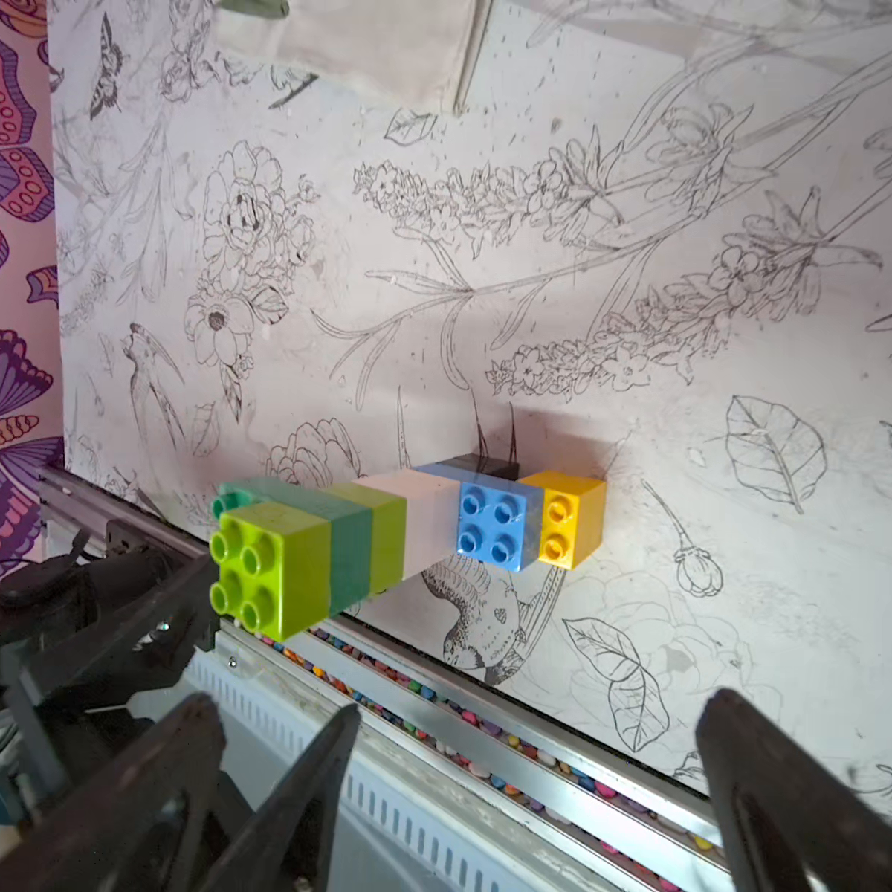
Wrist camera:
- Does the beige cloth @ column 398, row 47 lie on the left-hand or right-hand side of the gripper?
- left
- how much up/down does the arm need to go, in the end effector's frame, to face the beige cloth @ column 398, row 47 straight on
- up by 14.5cm
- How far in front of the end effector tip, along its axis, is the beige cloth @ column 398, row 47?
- 28.7cm
